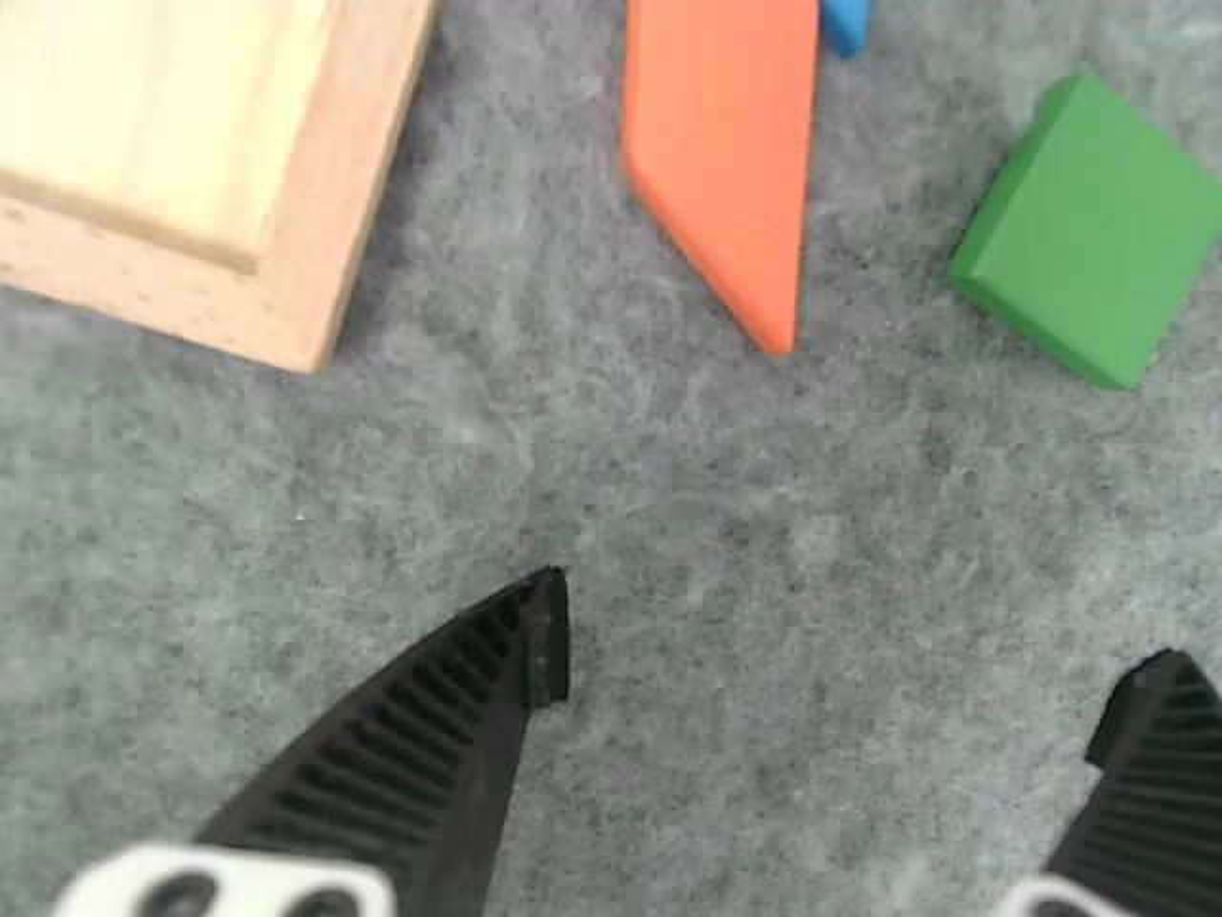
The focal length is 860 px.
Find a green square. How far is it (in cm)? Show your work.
Pixel: (1091, 230)
Edges: (1032, 339), (1155, 128)
Apparent size = √((1155 - 1032)² + (339 - 128)²) = 244 px
Actual size ≈ 3.6 cm
Distance = focal length × actual size / apparent size = 860 × 3.6 / 244 = 12.7 cm
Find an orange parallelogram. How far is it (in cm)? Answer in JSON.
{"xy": [726, 155], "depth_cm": 11.7}
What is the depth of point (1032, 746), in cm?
15.4
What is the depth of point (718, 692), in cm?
13.7
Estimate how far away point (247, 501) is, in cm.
11.7
